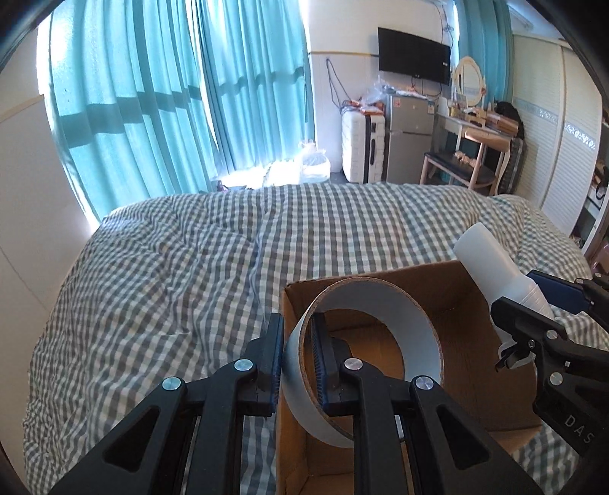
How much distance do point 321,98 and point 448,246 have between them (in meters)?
1.904

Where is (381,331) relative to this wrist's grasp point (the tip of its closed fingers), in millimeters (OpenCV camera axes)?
(102, 49, 125)

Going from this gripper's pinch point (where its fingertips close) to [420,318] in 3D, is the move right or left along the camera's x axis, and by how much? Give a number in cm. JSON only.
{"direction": "right", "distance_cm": 6.8}

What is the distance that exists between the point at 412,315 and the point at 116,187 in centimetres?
113.7

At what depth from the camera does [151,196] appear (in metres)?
1.019

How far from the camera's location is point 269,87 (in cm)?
161.8

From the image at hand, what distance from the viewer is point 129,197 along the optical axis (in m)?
0.862

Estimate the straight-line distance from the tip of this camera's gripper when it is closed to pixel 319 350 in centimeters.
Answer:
4.6

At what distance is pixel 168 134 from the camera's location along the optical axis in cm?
110.0

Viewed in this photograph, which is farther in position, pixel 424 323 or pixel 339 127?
pixel 339 127

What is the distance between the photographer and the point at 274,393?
0.067m

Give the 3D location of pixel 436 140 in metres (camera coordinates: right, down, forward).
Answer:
(1.276, -1.088, 1.632)

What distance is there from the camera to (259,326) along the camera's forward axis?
0.283 meters

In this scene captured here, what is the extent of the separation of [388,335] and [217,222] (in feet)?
1.232

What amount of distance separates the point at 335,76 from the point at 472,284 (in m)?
2.029

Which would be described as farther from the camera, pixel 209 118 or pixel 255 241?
pixel 209 118

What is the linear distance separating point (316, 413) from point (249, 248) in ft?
1.108

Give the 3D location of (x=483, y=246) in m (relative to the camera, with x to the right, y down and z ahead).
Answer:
(0.118, -0.009, 0.112)

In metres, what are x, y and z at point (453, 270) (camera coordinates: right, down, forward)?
(0.152, 0.009, 0.188)

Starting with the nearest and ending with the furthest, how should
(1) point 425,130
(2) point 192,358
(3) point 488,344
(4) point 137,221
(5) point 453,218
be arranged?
(3) point 488,344
(2) point 192,358
(5) point 453,218
(4) point 137,221
(1) point 425,130

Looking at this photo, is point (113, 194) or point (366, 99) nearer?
point (113, 194)

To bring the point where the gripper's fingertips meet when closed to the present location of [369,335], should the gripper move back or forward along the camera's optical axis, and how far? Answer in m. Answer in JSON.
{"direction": "forward", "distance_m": 0.125}

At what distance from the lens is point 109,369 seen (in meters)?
0.180

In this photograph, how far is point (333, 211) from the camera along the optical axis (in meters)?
0.421

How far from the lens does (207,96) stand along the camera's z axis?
155.1cm

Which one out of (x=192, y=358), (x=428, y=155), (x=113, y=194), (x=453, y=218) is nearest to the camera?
(x=192, y=358)

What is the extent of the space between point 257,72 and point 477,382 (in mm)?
2275
